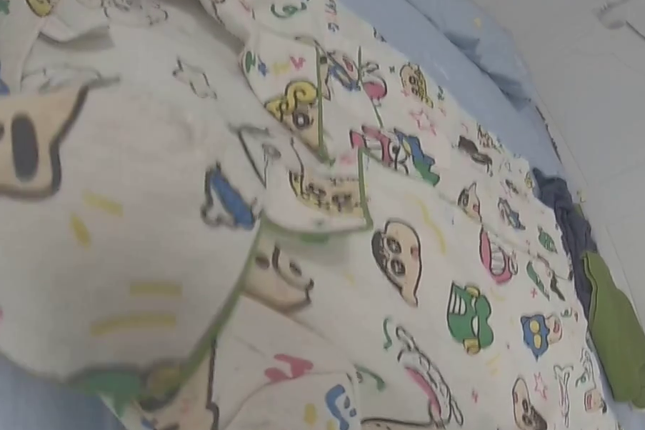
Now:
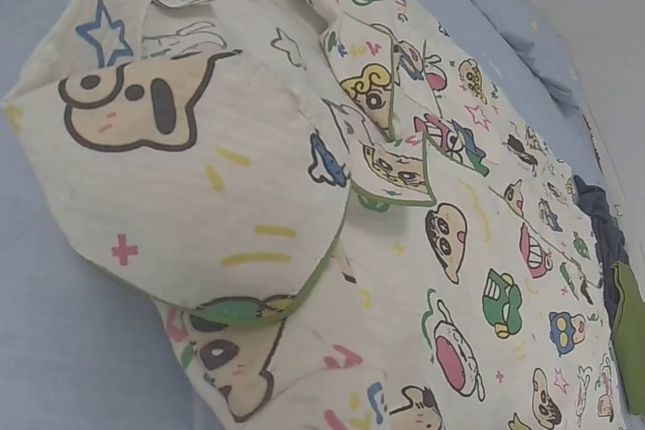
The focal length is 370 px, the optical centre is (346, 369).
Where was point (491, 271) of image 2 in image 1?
[453, 285]
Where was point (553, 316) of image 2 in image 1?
[525, 320]
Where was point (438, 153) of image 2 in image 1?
[379, 167]
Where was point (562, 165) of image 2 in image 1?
[519, 160]
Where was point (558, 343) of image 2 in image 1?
[533, 347]
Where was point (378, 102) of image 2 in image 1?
[305, 120]
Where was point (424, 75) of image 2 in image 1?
[361, 84]
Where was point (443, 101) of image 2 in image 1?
[384, 110]
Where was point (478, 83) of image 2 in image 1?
[421, 86]
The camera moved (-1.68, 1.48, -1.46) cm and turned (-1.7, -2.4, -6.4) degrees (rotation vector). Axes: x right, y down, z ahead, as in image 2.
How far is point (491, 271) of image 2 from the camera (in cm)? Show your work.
Same point in image 1: (453, 285)
Lens distortion: too large to triangulate
Depth by eye ≈ 23.5 cm
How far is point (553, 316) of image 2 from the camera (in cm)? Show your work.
Same point in image 1: (525, 320)
Lens distortion: too large to triangulate
Depth by eye ≈ 30.6 cm
